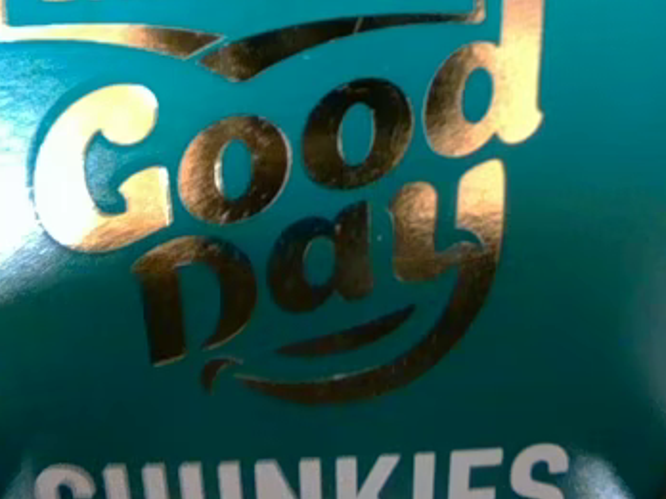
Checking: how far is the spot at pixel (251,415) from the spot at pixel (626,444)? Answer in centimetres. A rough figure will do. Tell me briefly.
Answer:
Between the spot at pixel (251,415) and the spot at pixel (626,444), the distance is 4 cm.
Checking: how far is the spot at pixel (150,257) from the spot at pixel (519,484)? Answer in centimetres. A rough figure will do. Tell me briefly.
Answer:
Between the spot at pixel (150,257) and the spot at pixel (519,484), the distance is 4 cm.
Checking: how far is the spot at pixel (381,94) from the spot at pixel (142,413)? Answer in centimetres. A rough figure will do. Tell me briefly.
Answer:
Between the spot at pixel (381,94) and the spot at pixel (142,413), the distance is 4 cm.
